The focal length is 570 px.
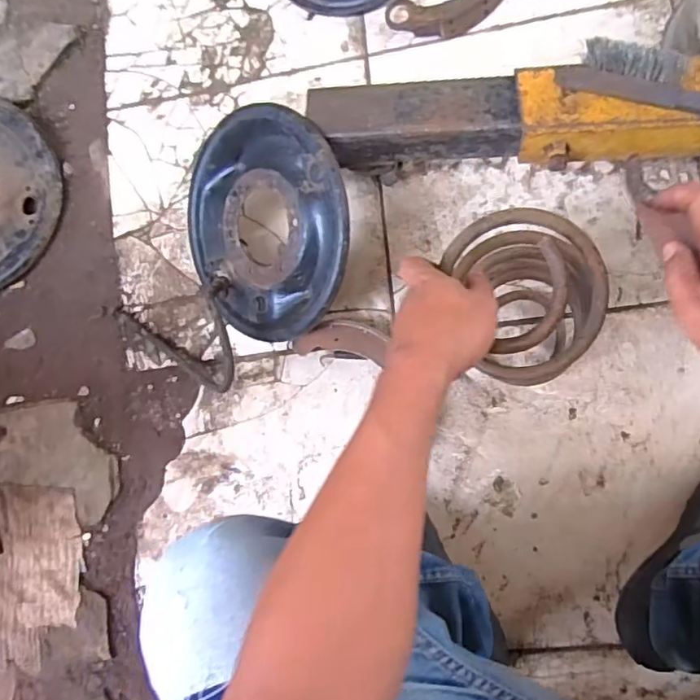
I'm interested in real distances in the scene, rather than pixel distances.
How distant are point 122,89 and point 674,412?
2.946 ft

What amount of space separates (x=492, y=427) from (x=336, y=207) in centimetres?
33.2

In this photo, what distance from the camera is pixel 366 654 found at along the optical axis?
0.257 m

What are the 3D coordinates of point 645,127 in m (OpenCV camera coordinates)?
(0.298, -0.219, 0.569)

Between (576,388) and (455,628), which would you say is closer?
(455,628)

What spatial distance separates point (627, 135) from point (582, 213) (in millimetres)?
151

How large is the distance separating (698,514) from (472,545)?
0.852 ft

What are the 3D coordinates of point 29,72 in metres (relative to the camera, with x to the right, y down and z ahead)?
(-0.472, -0.407, 0.913)

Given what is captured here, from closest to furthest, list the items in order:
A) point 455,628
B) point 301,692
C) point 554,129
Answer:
point 301,692 < point 455,628 < point 554,129

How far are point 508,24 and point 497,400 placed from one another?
507 mm

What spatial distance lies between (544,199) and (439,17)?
0.279m

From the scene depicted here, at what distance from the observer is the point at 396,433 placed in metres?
0.316

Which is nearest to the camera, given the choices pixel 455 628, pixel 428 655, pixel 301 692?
pixel 301 692

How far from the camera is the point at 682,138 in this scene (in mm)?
577

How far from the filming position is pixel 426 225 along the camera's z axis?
0.768 metres

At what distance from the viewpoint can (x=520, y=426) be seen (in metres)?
0.707

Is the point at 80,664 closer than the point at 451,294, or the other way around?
the point at 451,294

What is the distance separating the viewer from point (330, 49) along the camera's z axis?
83.9cm

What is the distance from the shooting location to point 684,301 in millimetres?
332

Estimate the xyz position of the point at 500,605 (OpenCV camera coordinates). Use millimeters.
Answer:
(186, 315, 664)

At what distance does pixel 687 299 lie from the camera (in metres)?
0.330

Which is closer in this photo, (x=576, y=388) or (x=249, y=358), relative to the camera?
(x=576, y=388)

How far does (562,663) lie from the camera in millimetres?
640
